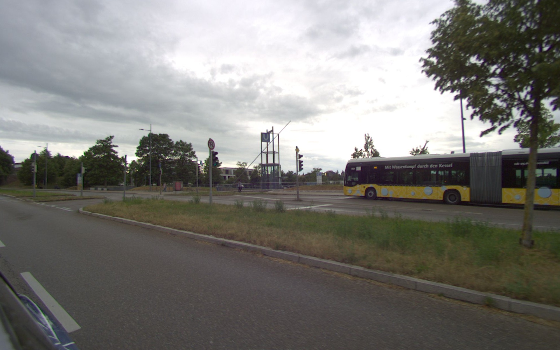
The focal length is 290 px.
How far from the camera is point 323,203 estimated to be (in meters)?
21.8

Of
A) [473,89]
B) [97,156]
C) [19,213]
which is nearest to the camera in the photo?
[473,89]

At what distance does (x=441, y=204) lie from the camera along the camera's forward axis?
822 inches

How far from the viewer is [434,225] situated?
8833 millimetres

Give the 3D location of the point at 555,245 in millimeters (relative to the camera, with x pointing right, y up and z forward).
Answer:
(5321, -1321, 5536)

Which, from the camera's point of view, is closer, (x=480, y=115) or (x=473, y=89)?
(x=473, y=89)

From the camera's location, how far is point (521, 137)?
19.7 metres

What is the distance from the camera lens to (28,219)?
1260 centimetres

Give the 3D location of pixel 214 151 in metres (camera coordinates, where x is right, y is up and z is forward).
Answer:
(-3.39, 1.23, 16.14)

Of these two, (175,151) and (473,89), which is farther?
(175,151)

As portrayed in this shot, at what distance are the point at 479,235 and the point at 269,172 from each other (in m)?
46.3

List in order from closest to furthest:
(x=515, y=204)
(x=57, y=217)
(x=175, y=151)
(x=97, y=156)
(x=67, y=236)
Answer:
(x=67, y=236), (x=57, y=217), (x=515, y=204), (x=97, y=156), (x=175, y=151)

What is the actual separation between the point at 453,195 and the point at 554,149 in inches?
215

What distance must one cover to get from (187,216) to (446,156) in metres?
17.1

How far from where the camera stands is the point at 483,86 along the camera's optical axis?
16.7 feet

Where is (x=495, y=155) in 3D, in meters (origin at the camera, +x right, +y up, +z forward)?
(13.15, 1.07, 17.43)

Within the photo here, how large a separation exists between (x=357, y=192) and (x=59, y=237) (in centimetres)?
2062

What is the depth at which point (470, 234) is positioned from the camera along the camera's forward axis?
6514mm

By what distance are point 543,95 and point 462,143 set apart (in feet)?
64.7

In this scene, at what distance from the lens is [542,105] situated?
5735 mm

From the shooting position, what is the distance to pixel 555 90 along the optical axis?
5.25 m

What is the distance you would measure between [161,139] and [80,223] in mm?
67080

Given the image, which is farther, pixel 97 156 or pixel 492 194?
pixel 97 156
